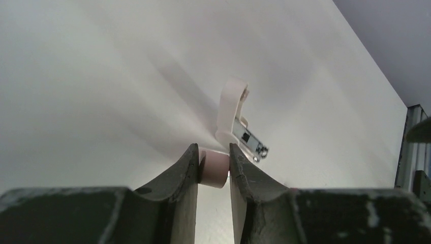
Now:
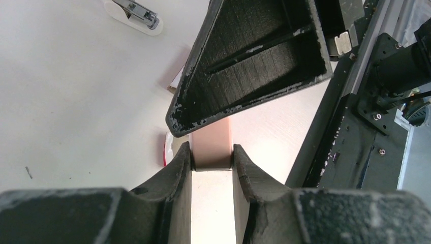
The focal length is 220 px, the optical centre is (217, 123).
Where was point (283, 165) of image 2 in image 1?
out of view
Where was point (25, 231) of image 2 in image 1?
on the gripper
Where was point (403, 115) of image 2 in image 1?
out of view
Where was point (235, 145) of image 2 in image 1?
moved
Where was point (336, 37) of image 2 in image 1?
moved
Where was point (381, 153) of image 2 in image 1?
out of view
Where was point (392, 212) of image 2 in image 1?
on the gripper
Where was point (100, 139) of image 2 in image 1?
out of view
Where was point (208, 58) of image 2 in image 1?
moved
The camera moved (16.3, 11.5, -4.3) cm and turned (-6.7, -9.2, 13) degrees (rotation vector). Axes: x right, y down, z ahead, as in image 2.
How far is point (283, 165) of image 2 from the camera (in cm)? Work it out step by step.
Match in image 1: out of view, so can't triangulate
Estimated depth ≈ 27.8 cm
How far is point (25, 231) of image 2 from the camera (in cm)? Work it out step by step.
Match in image 1: it moves with the camera, so can't triangulate
Estimated depth ≈ 3.0 cm
